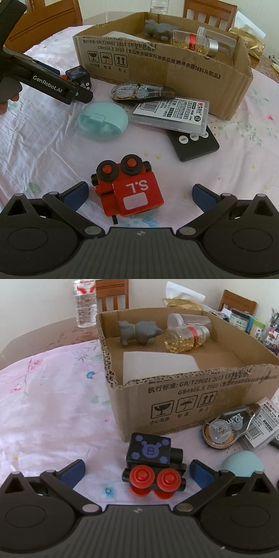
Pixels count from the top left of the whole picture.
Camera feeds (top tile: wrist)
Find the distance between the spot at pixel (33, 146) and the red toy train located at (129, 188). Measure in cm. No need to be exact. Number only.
14
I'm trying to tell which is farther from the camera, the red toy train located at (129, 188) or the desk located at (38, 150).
desk
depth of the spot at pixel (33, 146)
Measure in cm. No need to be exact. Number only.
17
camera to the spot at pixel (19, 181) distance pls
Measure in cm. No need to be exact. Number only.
15
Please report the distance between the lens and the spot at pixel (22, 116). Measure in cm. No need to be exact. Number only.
20
